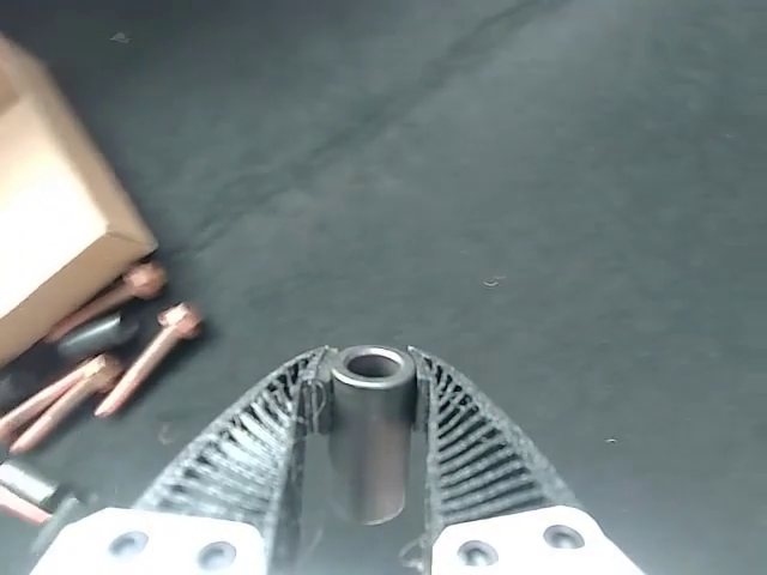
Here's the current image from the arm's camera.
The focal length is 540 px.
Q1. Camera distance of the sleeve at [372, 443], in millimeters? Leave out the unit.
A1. 122

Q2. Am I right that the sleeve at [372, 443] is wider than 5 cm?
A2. No.

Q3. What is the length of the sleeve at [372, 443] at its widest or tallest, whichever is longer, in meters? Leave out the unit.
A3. 0.043

